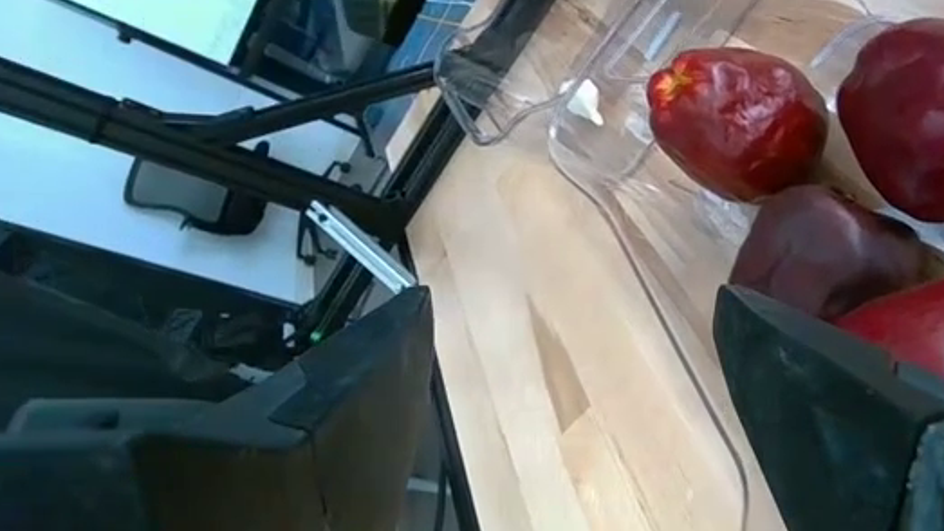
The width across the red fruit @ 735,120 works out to 8cm.
